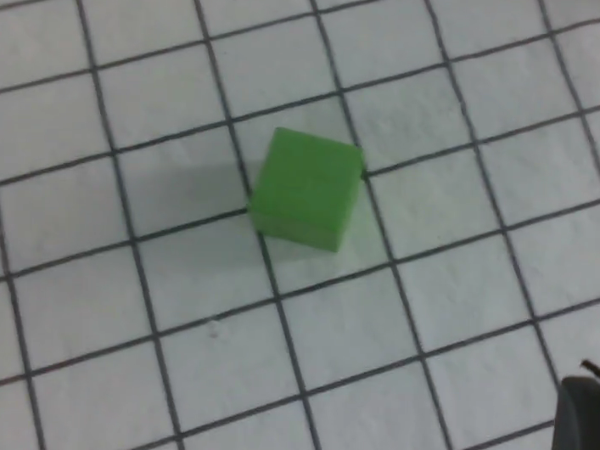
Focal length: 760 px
[request] Judge whether the small green foam cube lies more than 0.2 metres away from the camera. Reply YES or NO.
[reply] YES
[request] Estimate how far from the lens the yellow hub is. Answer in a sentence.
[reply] I don't see any yellow hub in this image.
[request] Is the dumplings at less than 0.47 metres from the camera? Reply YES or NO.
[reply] I can't see the dumplings here.
[request] how far away is the spot at (266, 339) from the camera in this shot
Answer in a sentence.
[reply] That's 0.303 metres.
